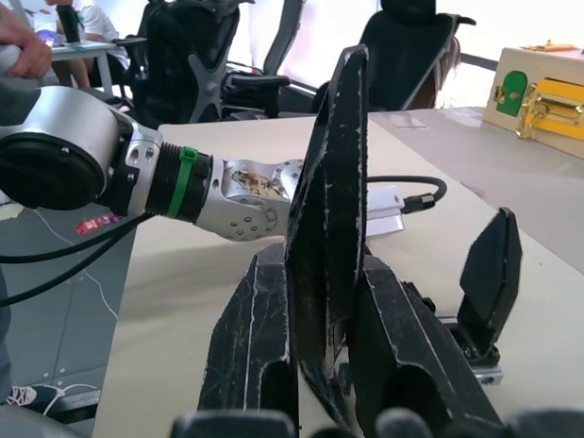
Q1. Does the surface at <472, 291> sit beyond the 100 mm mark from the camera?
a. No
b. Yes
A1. b

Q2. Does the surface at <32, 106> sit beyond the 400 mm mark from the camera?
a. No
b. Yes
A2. a

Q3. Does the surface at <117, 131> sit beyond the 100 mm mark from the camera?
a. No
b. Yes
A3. b

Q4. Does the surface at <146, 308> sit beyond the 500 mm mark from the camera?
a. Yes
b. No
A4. b

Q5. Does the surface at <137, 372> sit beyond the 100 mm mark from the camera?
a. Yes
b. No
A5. a

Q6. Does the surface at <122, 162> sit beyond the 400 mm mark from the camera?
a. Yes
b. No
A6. b

